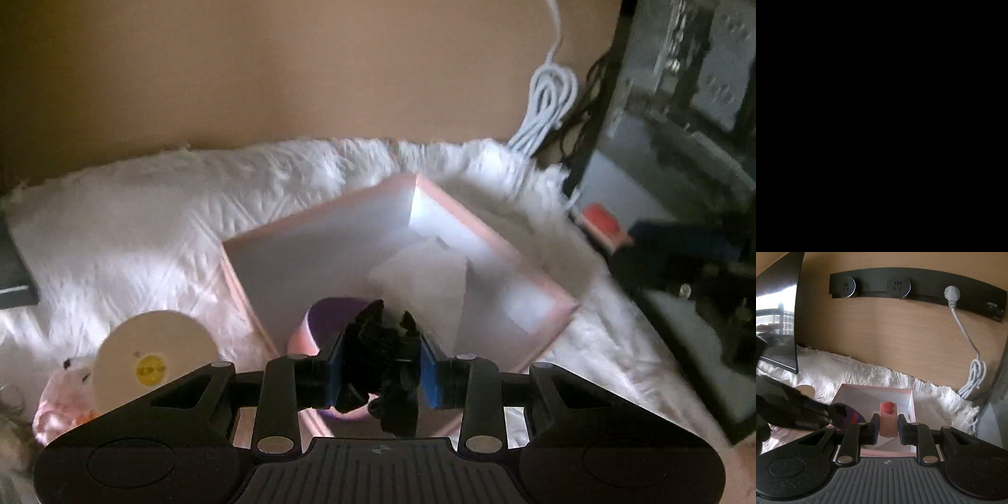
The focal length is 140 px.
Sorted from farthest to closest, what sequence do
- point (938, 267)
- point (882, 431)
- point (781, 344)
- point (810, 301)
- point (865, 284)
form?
point (810, 301) > point (781, 344) > point (865, 284) > point (938, 267) > point (882, 431)

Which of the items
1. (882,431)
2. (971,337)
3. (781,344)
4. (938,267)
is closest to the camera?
(882,431)

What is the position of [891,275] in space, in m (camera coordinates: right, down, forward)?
(0.020, -0.254, 0.291)

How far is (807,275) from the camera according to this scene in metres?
0.387

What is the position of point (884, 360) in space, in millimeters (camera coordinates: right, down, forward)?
(8, -54, 432)

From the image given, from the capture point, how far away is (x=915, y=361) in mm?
394

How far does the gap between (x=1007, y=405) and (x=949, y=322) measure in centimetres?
24.4

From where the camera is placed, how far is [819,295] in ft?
1.348

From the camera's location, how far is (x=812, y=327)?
1.588 ft

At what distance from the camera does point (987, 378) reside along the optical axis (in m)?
0.313

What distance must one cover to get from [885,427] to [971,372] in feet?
0.961

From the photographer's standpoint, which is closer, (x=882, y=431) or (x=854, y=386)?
(x=882, y=431)

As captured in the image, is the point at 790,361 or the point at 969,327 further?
the point at 790,361

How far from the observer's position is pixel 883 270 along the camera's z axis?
292mm

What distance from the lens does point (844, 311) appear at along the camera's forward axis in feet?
1.335

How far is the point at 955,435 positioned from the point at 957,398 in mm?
308

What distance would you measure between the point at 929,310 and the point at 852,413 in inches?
11.44

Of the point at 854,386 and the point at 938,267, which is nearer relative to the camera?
the point at 938,267

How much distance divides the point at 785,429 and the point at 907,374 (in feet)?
1.207

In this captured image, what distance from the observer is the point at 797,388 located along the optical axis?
0.307 metres

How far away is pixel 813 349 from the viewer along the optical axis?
1.738ft

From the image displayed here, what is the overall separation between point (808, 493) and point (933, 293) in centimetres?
36.3

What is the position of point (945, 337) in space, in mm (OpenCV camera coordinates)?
(157, -102, 326)
